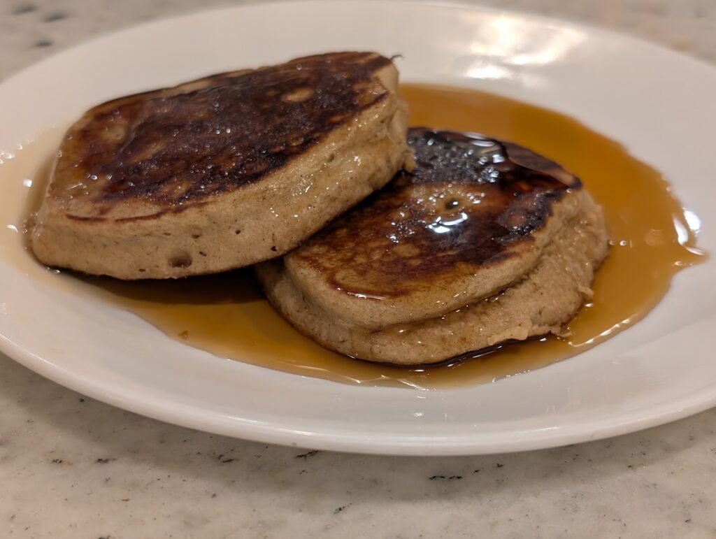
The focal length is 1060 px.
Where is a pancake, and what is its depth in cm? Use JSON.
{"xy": [222, 167], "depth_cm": 26.8}
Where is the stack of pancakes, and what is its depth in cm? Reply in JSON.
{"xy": [327, 211], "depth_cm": 27.0}
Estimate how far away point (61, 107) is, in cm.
33.5
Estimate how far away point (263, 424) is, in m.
0.223
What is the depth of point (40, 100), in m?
0.333
